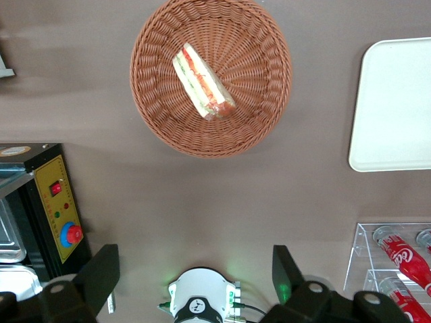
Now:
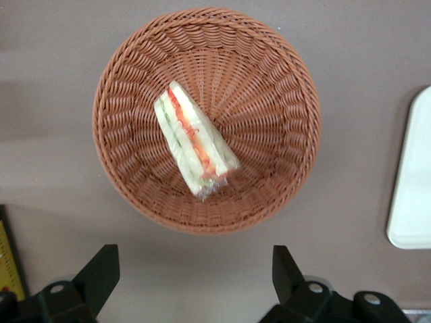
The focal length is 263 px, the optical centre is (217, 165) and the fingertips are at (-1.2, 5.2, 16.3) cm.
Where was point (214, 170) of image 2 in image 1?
[216, 101]
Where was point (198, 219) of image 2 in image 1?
[205, 147]
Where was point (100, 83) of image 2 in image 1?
[136, 44]
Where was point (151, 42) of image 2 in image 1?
[170, 14]
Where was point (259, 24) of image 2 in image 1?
out of view
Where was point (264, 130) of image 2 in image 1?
[253, 79]
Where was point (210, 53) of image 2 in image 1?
[212, 22]
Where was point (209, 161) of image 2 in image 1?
[212, 94]
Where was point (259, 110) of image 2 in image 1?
[248, 64]
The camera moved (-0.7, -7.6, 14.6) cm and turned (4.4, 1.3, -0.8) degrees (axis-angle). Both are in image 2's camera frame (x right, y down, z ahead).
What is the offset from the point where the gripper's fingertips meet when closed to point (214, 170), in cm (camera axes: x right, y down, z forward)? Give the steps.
Match in image 1: (216, 101)
Lens distortion: small
Corrected for the turn = (216, 101) rotated by (-4.4, -1.3, 0.8) degrees = (211, 122)
Shift in y = 122 − 170 = -48 px
Pixels from centre = 122 − 165 = -43 px
Depth = (focal length × move down − pixels from centre × move ahead) ÷ shift = (263 × (-7.6) − (-43) × 14.6) ÷ (-48) = (-1998.8 − (-627.8)) ÷ (-48) = -1371 ÷ (-48) = 28.6 cm
Right of the camera = (x − centre x) × depth ÷ focal length = (214 − 217) × 28.6 ÷ 263 = -0.3 cm
Down from the camera = (y − centre y) × depth ÷ focal length = (170 − 165) × 28.6 ÷ 263 = 0.5 cm
From the fingertips = (right, down, depth) − fingertips = (-0.3, 0.5, 28.6) − (-1.2, 5.2, 16.3) = (0.9, -4.7, 12.3) cm
Between the fingers? no
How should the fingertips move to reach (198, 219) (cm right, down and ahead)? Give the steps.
Match in image 1: (205, 147)
Lens distortion: small
Corrected for the turn = (205, 147) rotated by (-4.4, -1.3, 0.8) degrees = (199, 167)
Shift in y = 167 − 219 = -52 px
Pixels from centre = 167 − 165 = 2 px
Depth = (focal length × move down − pixels from centre × move ahead) ÷ shift = (263 × (-7.6) − 2 × 14.6) ÷ (-52) = (-1998.8 − 29.2) ÷ (-52) = -2028 ÷ (-52) = 39.0 cm
Right of the camera = (x − centre x) × depth ÷ focal length = (198 − 217) × 39.0 ÷ 263 = -2.8 cm
Down from the camera = (y − centre y) × depth ÷ focal length = (219 − 165) × 39.0 ÷ 263 = 8.0 cm
From the fingertips = (right, down, depth) − fingertips = (-2.8, 8.0, 39.0) − (-1.2, 5.2, 16.3) = (-1.6, 2.8, 22.7) cm
Between the fingers? no
